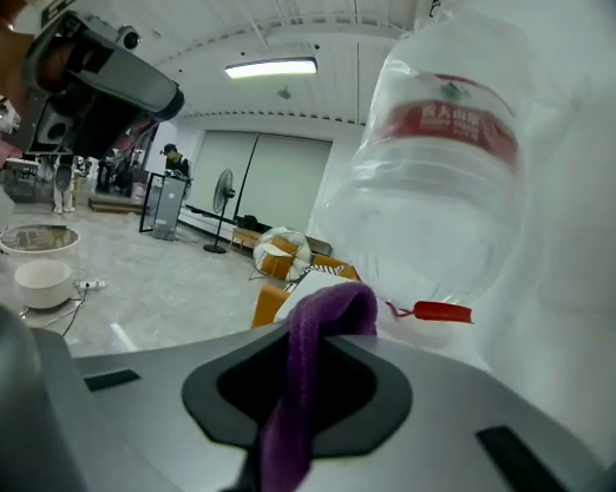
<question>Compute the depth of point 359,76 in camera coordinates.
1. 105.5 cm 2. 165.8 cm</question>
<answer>2</answer>
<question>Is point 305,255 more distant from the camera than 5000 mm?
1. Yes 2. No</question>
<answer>2</answer>
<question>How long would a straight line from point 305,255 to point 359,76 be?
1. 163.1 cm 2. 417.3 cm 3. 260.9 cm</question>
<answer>3</answer>
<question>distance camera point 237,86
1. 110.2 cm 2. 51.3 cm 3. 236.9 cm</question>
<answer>3</answer>
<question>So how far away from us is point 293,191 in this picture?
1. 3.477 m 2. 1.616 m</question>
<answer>1</answer>
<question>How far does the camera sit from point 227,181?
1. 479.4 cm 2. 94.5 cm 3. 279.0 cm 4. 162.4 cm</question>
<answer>3</answer>
